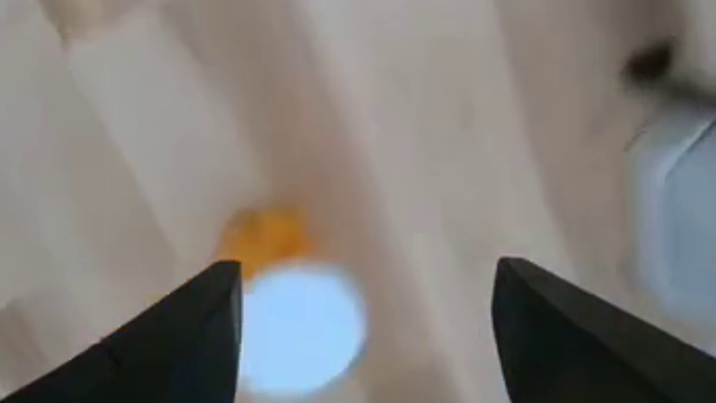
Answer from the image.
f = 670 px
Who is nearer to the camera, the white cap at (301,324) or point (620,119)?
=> white cap at (301,324)
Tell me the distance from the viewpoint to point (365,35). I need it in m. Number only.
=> 0.251
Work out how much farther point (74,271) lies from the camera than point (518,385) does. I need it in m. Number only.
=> 0.153
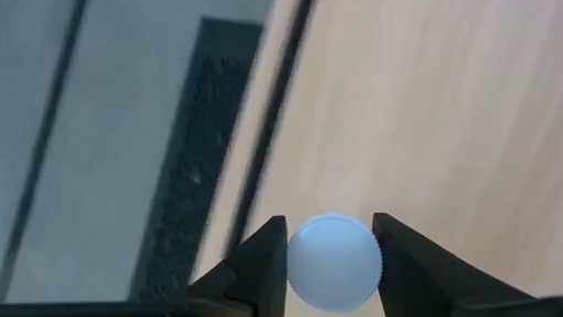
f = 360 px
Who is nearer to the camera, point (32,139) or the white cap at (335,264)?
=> white cap at (335,264)
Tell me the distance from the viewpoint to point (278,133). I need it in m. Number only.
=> 0.199
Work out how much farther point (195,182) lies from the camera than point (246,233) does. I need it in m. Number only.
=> 0.375
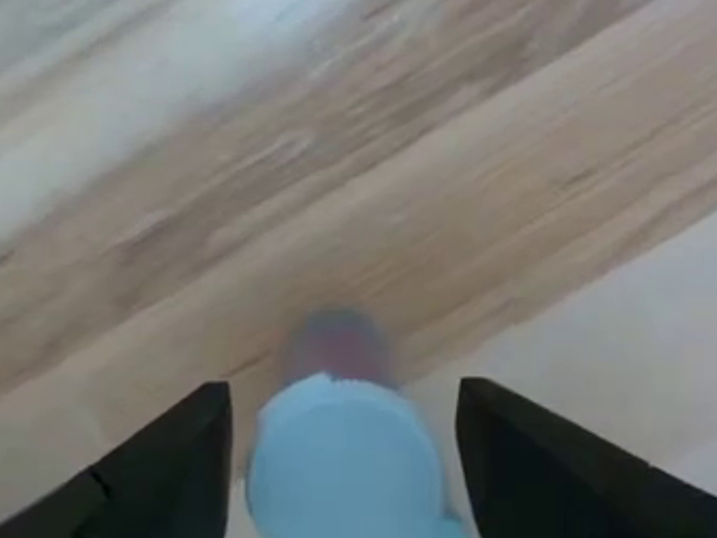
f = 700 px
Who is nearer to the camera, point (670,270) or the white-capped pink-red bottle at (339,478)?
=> white-capped pink-red bottle at (339,478)
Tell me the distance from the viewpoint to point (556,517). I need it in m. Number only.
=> 0.078
